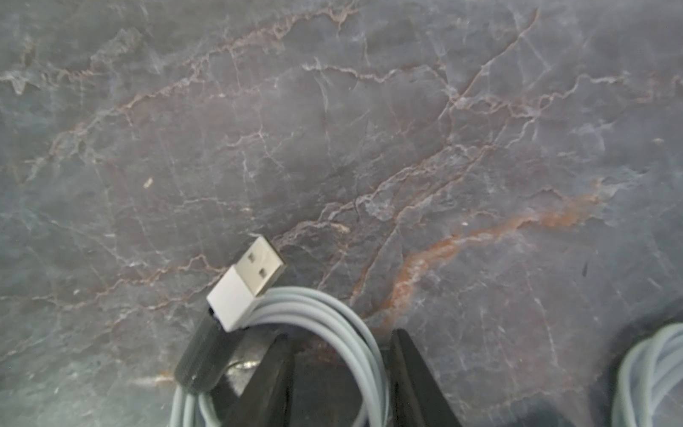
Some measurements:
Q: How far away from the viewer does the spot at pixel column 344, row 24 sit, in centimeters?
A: about 10.5 centimetres
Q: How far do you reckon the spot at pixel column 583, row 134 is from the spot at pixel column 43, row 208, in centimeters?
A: about 20.1 centimetres
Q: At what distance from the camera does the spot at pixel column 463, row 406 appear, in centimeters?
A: about 10.2 centimetres
